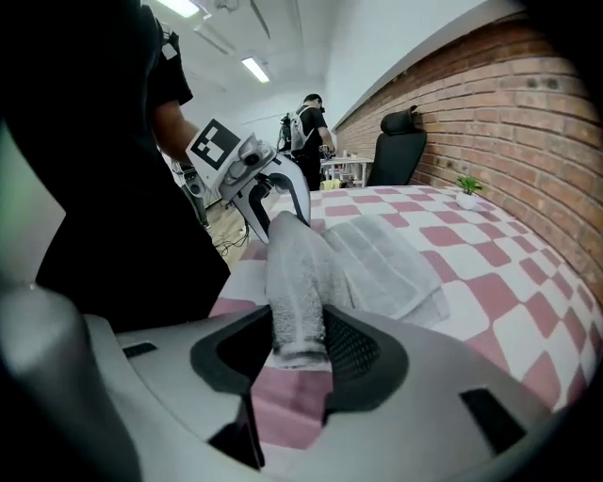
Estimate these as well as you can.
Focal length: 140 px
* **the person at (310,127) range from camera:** 122.5 centimeters.
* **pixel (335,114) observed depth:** 229.0 centimeters.
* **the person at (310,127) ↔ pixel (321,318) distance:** 162.2 centimeters.
